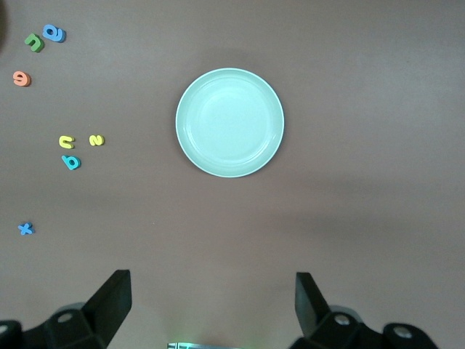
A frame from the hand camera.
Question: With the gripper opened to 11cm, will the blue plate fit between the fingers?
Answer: nope

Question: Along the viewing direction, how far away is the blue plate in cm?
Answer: about 53.3cm

